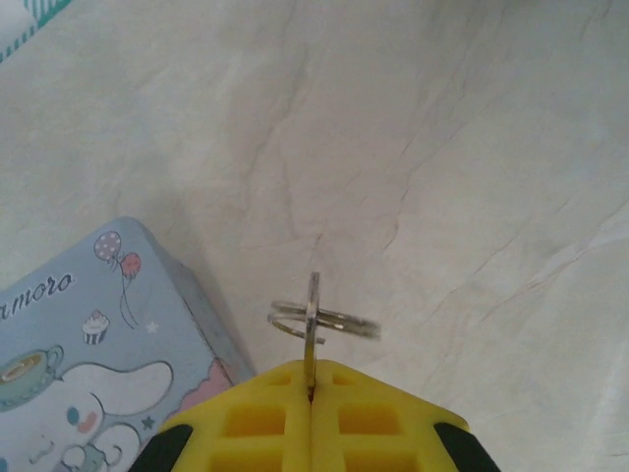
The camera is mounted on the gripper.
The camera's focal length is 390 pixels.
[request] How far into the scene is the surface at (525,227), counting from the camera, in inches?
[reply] 10.0 inches
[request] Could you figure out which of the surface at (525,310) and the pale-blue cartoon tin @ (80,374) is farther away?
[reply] The surface at (525,310)
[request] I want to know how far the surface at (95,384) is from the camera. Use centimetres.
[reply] 17.5 centimetres
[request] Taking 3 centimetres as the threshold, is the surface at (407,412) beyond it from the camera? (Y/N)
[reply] Y
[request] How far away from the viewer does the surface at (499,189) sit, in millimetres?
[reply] 269 millimetres
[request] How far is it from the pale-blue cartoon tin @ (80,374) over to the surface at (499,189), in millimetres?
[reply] 275 millimetres
